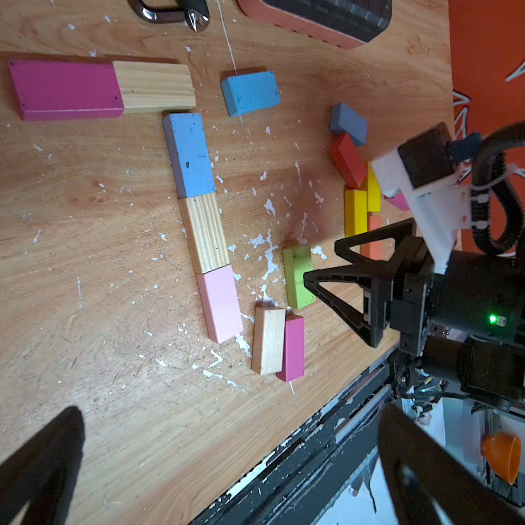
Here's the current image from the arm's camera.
Identify the one nearer the gripper fingertips: the green block at column 297, row 256 or the pale pink block at column 218, row 294.
1: the green block 2: the pale pink block
2
Measured only along the gripper's pointing direction, how far away from the fingertips is the light blue block at column 347, row 123?
1: 66.9 cm 2: 139.7 cm 3: 32.0 cm 4: 15.3 cm
3
Does the end effector have to travel left to line up with the light blue block at column 347, row 123?
1: Yes 2: No
2
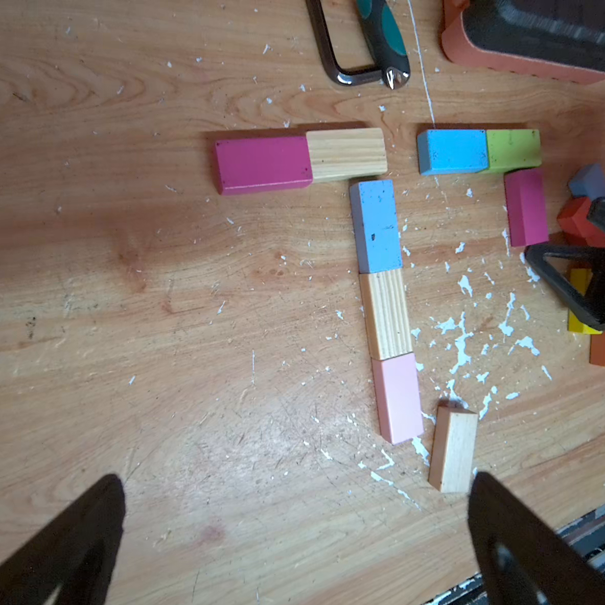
Identify the one nearer the gripper fingertips: the green block at column 513, row 145 or the plain wood block at column 384, row 295.
1: the plain wood block 2: the green block
1
Measured only along the gripper's pointing direction, how far away from the fingertips is the pale pink block at column 394, row 373?
1: 30.3 cm 2: 44.9 cm 3: 20.5 cm 4: 13.8 cm
4
Does the end effector have to travel left to line up with the pale pink block at column 394, row 373?
1: Yes 2: No
2
